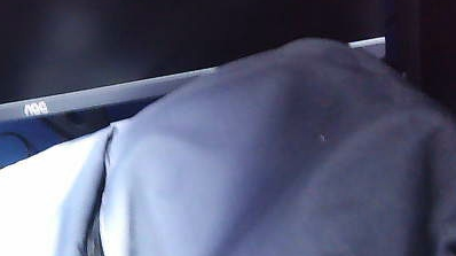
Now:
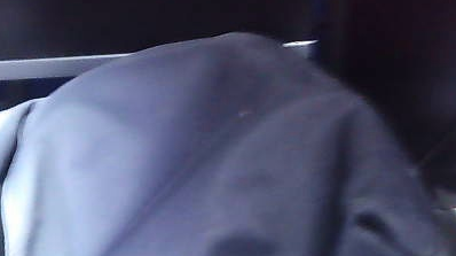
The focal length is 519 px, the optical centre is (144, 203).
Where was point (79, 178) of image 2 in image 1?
[168, 207]
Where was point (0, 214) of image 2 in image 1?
[100, 244]
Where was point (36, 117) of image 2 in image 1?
[119, 143]
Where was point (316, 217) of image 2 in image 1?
[406, 242]
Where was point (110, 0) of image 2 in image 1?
[179, 20]
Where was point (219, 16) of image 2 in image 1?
[288, 22]
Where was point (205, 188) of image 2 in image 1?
[292, 215]
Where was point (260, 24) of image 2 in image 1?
[331, 25]
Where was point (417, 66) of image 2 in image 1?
out of view
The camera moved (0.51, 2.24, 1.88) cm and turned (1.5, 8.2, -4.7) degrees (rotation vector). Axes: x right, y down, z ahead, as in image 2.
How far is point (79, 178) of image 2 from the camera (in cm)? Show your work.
In image 1: (168, 207)
Lens distortion: small
Corrected for the turn = (168, 207) rotated by (-1.5, -8.2, 4.7) degrees = (93, 220)
Parallax in y = 220 - 178 = 42 px
Pixels from centre = 220 - 203 = 17 px
Depth = (focal length * move down - pixels from centre * move ahead) / parallax = (519 * 2.24 - 17 * 1.88) / 42 = (1162.56 - 31.96) / 42 = 1130.6 / 42 = 26.9 cm
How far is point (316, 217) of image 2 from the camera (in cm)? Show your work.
In image 1: (406, 242)
Lens distortion: small
Corrected for the turn = (406, 242) rotated by (-1.5, -8.2, 4.7) degrees = (315, 270)
Parallax in y = 270 - 217 = 53 px
Pixels from centre = 270 - 203 = 67 px
Depth = (focal length * move down - pixels from centre * move ahead) / parallax = (519 * 2.24 - 67 * 1.88) / 53 = (1162.56 - 125.96) / 53 = 1036.6 / 53 = 19.6 cm
